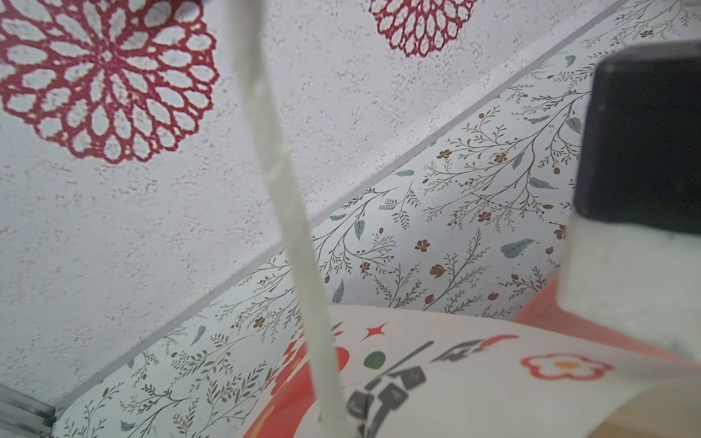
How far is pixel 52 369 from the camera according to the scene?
1.735ft

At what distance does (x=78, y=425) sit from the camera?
476 mm

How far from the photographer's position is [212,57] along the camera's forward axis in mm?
442

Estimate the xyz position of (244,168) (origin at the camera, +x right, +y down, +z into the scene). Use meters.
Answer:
(-0.137, -0.059, 0.512)

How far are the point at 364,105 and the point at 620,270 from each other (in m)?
0.496

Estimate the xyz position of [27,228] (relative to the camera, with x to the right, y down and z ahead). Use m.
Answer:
(-0.357, 0.011, 0.442)

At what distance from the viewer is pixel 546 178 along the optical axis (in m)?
0.427

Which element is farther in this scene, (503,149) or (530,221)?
(503,149)

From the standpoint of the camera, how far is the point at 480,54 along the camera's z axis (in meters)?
0.578

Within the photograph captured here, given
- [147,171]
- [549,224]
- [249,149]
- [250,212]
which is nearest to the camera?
[549,224]

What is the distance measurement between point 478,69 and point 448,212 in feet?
0.827

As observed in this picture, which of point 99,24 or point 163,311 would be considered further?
point 163,311

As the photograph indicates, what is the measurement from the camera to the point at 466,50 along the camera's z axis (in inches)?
22.22

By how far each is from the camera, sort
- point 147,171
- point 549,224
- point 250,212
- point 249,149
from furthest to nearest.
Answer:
point 250,212, point 249,149, point 147,171, point 549,224

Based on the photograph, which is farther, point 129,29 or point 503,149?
point 503,149

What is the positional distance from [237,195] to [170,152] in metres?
0.093

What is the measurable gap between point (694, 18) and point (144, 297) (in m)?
0.797

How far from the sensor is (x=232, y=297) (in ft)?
1.685

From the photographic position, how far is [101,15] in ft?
1.276

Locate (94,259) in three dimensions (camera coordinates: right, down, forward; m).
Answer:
(-0.314, 0.049, 0.487)

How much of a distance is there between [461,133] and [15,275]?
570 millimetres

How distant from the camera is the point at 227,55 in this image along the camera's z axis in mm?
447

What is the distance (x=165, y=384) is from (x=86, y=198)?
8.71 inches
